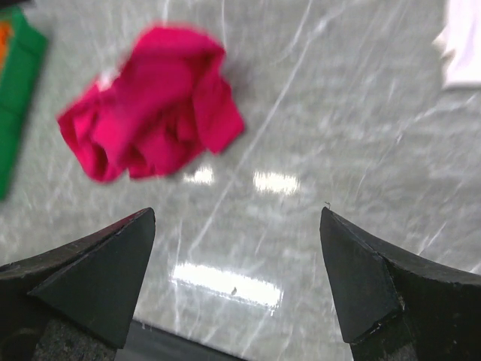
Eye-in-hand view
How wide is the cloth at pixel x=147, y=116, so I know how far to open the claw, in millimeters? I'd estimate 149 millimeters.
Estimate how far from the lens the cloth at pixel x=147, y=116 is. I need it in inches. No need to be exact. About 14 inches.
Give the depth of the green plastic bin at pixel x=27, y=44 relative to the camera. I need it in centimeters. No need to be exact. 56 centimeters or so.
